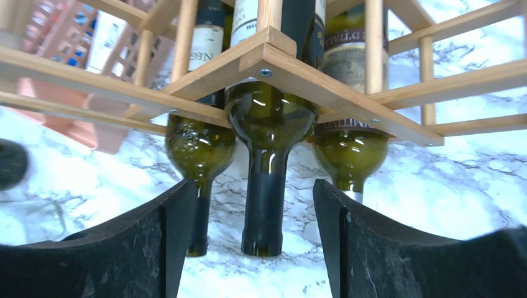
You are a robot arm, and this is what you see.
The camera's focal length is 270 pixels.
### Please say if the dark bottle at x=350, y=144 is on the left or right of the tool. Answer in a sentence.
Horizontally, the dark bottle at x=350, y=144 is offset from the gripper to the right.

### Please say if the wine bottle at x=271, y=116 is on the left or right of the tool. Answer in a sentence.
Horizontally, the wine bottle at x=271, y=116 is offset from the gripper to the right.

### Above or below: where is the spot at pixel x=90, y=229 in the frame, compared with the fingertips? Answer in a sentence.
The spot at pixel x=90, y=229 appears below the fingertips in the frame.

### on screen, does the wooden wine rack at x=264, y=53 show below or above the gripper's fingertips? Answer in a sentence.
In the photo, the wooden wine rack at x=264, y=53 is above the gripper's fingertips.

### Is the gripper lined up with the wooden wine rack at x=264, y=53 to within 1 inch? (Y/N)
N.

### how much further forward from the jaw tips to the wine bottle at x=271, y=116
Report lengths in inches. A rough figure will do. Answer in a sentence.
The wine bottle at x=271, y=116 lies ahead of the gripper tips, along the gripper axis, by 2 inches.

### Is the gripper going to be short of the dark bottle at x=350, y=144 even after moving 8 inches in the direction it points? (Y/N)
N.

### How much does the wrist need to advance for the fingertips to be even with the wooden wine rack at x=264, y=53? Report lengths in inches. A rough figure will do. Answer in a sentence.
Projected onto the approach axis, the distance from the fingertips to the wooden wine rack at x=264, y=53 comes to 1 inch.

